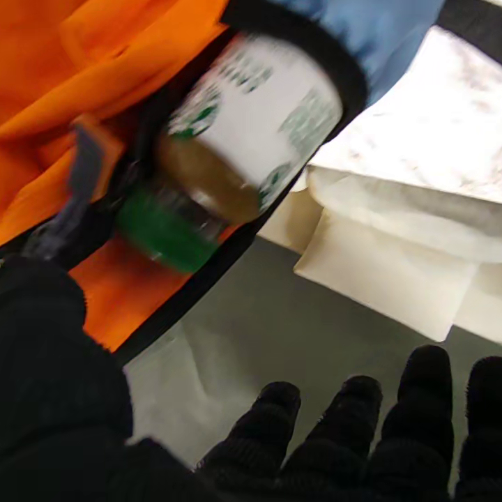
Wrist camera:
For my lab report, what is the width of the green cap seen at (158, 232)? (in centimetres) Somewhere near 1.9 centimetres.
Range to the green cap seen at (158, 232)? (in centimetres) 14.2 centimetres, roughly.
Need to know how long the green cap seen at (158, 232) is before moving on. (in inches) 1.4 inches or so.
